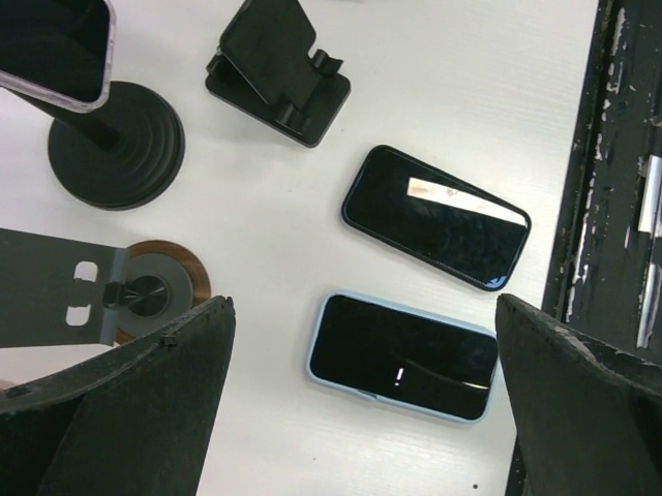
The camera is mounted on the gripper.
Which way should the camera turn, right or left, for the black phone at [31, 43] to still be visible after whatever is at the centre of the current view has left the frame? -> left
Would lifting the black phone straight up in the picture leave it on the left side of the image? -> yes
